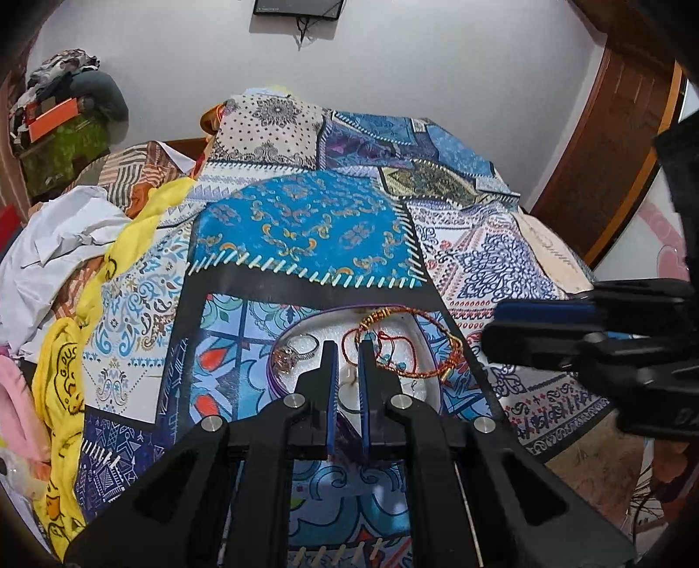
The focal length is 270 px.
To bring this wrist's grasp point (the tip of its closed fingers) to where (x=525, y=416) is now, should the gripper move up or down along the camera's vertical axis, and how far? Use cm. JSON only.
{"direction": "down", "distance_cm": 4.6}

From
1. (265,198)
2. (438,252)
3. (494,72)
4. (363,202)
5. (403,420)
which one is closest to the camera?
(403,420)

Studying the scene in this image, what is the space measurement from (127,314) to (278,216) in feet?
0.553

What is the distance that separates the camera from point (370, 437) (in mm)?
67

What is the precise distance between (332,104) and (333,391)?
4.807 ft

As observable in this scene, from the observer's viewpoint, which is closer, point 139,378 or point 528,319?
point 528,319

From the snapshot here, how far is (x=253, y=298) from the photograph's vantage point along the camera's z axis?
0.604ft

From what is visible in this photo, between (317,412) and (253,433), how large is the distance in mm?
21

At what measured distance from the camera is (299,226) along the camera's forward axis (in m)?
0.255

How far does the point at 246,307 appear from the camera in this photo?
0.178m

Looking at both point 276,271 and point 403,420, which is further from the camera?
point 276,271

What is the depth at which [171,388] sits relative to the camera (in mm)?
132

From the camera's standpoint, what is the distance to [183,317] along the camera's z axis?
0.168 metres

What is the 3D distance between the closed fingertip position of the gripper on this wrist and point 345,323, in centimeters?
4.0

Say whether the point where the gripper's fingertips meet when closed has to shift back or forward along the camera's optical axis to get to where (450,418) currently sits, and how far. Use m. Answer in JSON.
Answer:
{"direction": "back", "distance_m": 0.058}

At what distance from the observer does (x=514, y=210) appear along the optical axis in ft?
1.885

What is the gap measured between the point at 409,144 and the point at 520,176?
65.12 inches

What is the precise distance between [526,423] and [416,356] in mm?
84

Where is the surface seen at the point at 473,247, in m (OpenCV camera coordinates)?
(0.133, -0.037, 0.267)

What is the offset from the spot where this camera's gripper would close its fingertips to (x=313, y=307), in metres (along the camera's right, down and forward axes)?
(-0.028, -0.015, 0.069)

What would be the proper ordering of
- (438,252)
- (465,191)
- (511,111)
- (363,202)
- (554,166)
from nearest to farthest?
(438,252), (363,202), (465,191), (511,111), (554,166)

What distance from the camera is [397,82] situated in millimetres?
1122

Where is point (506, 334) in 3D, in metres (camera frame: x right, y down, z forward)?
(0.059, 0.020, 0.087)

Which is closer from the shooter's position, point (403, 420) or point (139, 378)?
point (403, 420)

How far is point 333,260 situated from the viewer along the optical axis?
0.240 metres

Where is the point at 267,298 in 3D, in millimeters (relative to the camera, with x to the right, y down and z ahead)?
(-60, 12, 188)
